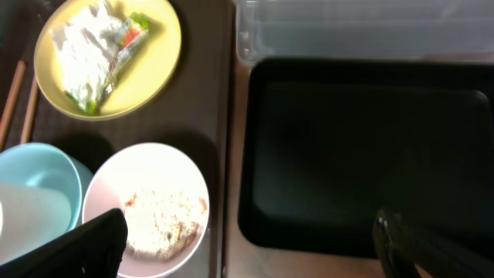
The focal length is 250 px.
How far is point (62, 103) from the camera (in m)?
0.294
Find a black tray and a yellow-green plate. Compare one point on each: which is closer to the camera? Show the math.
Black tray: at (369, 141), depth ≈ 26.9 cm
Yellow-green plate: at (144, 76), depth ≈ 30.6 cm
Compare the depths: 26.9 < 30.6
Closer to the camera: black tray
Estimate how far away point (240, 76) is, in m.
0.300
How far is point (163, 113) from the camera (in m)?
0.296
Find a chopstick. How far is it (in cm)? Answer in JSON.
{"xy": [33, 95], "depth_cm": 31.1}
